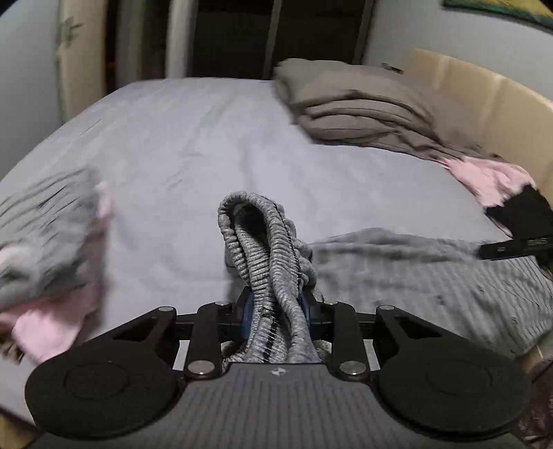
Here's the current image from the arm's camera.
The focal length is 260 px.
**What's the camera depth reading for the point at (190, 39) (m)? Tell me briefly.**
1.77 m or so.

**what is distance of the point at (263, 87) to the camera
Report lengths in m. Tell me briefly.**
Approximately 1.19 m.

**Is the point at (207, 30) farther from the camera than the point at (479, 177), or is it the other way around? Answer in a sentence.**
The point at (207, 30) is deeper.

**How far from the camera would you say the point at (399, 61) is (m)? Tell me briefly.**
1.66 m from the camera.

